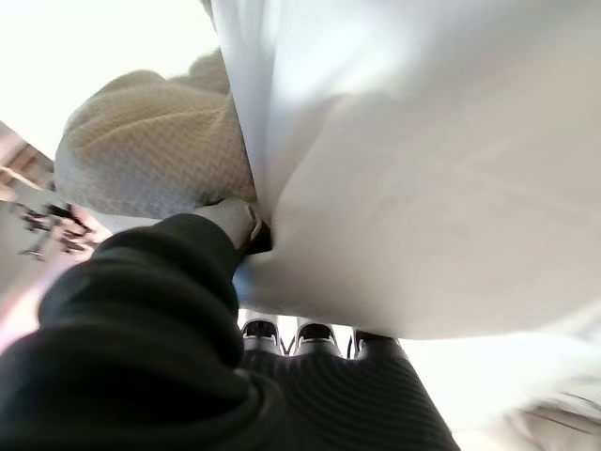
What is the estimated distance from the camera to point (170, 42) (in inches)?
8.17

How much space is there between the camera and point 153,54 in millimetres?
222

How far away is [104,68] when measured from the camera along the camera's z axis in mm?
264

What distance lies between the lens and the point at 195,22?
189 mm

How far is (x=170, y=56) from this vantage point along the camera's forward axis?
0.215 metres
